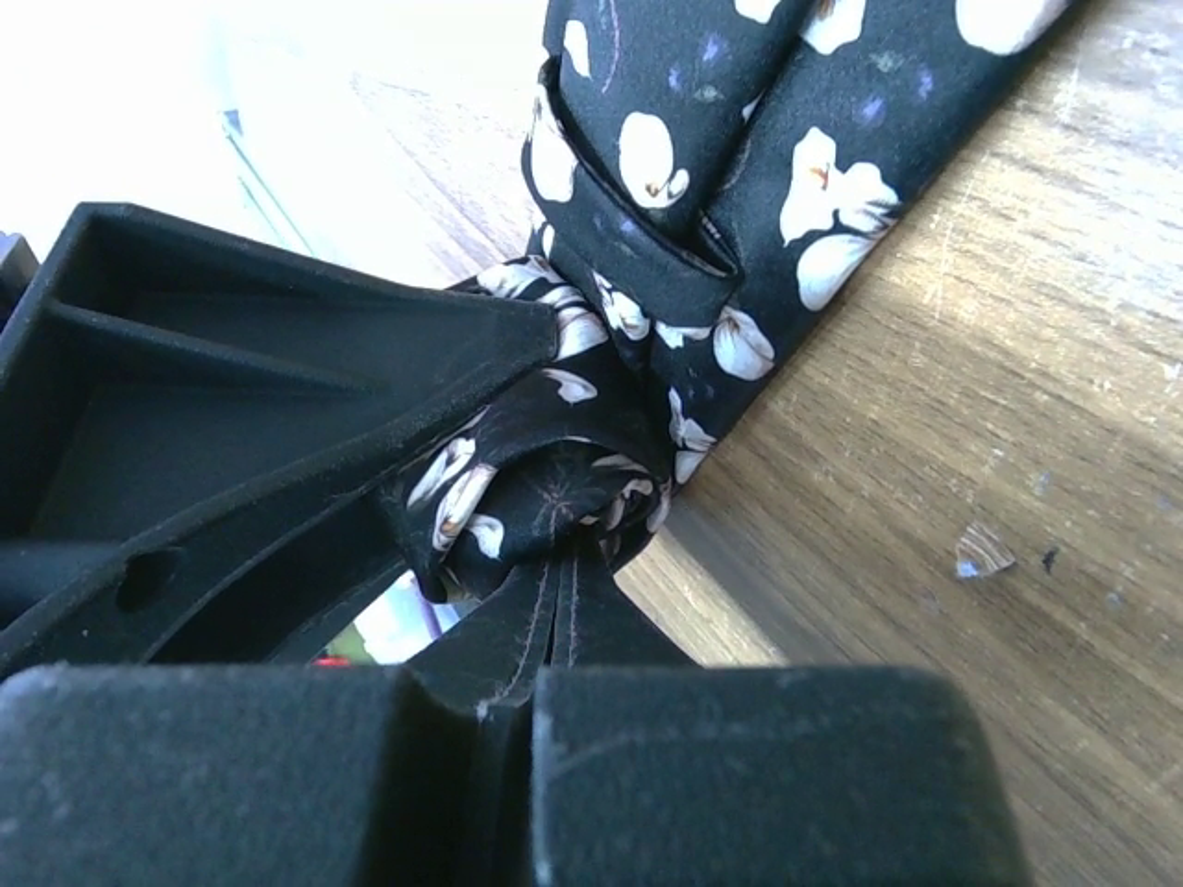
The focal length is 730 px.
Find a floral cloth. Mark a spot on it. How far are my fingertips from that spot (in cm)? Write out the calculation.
Where the fingertips would meet: at (566, 543), depth ≈ 14.9 cm
Floral cloth: at (725, 152), depth ≈ 8.9 cm
Forward = object depth - fingertip depth = 8.9 - 14.9 = -6.0 cm
Right of the fingertips ≈ 2.2 cm
Down from the fingertips ≈ -5.6 cm
Straight-line distance = sqrt(forward^2 + right^2 + down^2) = sqrt((-6.0)^2 + 2.2^2 + (-5.6)^2) = 8.5 cm
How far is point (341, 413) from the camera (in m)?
0.12
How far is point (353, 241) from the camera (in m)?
0.30
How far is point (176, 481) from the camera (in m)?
0.11
